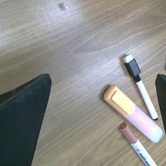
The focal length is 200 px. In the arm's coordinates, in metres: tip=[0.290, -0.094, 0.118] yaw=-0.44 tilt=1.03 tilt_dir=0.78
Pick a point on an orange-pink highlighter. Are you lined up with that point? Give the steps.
Orange-pink highlighter: at (133, 114)
Spot straight below the gripper: (63, 74)
Gap right in the picture ~ 0.092 m
Gap up in the picture ~ -0.055 m
Picture right, in the arm's axes = (cos(yaw), sin(yaw)) = (cos(-0.44), sin(-0.44)) = (0.905, -0.426)
Picture up, in the arm's axes = (-sin(yaw), cos(yaw)) = (0.426, 0.905)
Move = gap right * picture right + gap up * picture up = 0.092 * (0.905, -0.426) + (-0.055) * (0.426, 0.905) = (0.060, -0.089) m
New position = tip + move = (0.290, -0.094) + (0.060, -0.089) = (0.350, -0.183) m
Distance to move = sqrt(0.060**2 + (-0.089)**2) = 0.107 m
Lined up (within 0.02 m)? 0.107 >= 0.02, so no
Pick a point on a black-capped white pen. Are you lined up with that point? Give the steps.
Black-capped white pen: at (140, 86)
Spot straight below the gripper: (63, 74)
Gap right in the picture ~ 0.111 m
Gap up in the picture ~ -0.020 m
Picture right, in the arm's axes = (cos(yaw), sin(yaw)) = (cos(-0.44), sin(-0.44)) = (0.905, -0.426)
Picture up, in the arm's axes = (-sin(yaw), cos(yaw)) = (0.426, 0.905)
Move = gap right * picture right + gap up * picture up = 0.111 * (0.905, -0.426) + (-0.020) * (0.426, 0.905) = (0.092, -0.065) m
New position = tip + move = (0.290, -0.094) + (0.092, -0.065) = (0.382, -0.159) m
Distance to move = sqrt(0.092**2 + (-0.065)**2) = 0.113 m
Lined up (within 0.02 m)? 0.113 >= 0.02, so no
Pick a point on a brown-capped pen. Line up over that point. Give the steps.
Brown-capped pen: at (138, 145)
Spot straight below the gripper: (63, 74)
Gap right in the picture ~ 0.108 m
Gap up in the picture ~ -0.104 m
Picture right, in the arm's axes = (cos(yaw), sin(yaw)) = (cos(-0.44), sin(-0.44)) = (0.905, -0.426)
Picture up, in the arm's axes = (-sin(yaw), cos(yaw)) = (0.426, 0.905)
Move = gap right * picture right + gap up * picture up = 0.108 * (0.905, -0.426) + (-0.104) * (0.426, 0.905) = (0.053, -0.140) m
New position = tip + move = (0.290, -0.094) + (0.053, -0.140) = (0.343, -0.234) m
Distance to move = sqrt(0.053**2 + (-0.140)**2) = 0.150 m
Lined up to begin with (within 0.02 m)? 0.150 >= 0.02, so no
